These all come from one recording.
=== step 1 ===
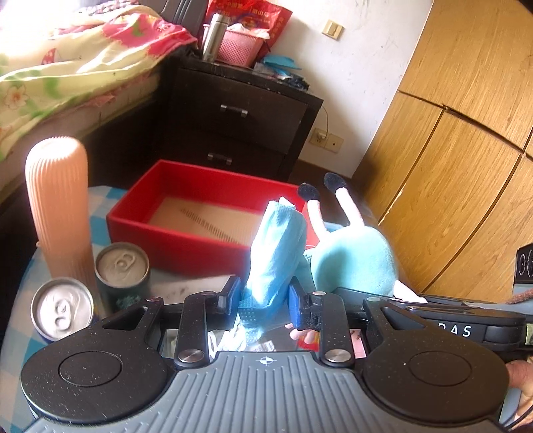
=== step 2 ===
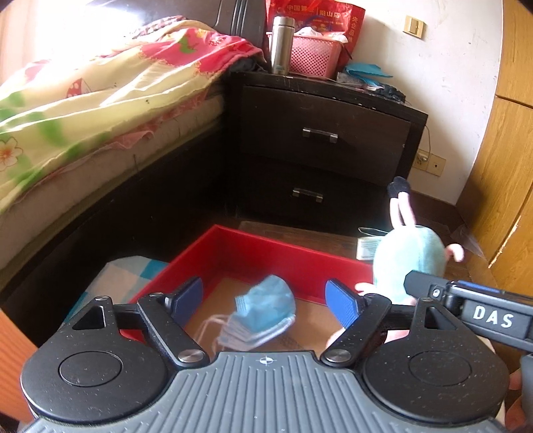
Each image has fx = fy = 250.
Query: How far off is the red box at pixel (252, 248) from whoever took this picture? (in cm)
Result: Roughly 28.7 cm.
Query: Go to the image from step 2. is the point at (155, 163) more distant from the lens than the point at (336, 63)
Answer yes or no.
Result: No.
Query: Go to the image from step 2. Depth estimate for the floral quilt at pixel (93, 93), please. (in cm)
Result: Roughly 34.7 cm.
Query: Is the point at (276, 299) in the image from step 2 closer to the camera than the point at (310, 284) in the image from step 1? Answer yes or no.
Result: No.
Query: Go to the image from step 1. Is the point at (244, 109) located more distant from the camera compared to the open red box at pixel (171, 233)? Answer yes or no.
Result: Yes.
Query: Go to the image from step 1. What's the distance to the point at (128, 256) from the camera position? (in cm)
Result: Roughly 21.1 cm.
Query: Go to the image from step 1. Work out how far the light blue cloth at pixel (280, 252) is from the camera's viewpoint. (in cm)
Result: Roughly 12.5 cm.
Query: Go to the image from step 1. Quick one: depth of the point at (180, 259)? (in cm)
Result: Roughly 29.4 cm.
